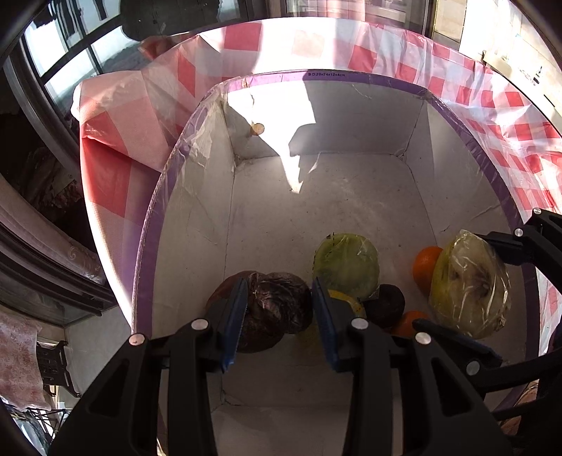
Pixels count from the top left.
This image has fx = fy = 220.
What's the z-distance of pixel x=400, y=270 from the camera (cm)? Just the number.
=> 19.8
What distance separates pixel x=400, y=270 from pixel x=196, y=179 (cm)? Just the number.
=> 21.3
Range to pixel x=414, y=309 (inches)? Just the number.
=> 7.0
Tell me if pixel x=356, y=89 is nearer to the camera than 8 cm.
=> Nope.
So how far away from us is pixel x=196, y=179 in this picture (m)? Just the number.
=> 0.163
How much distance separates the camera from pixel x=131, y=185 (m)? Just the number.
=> 0.114
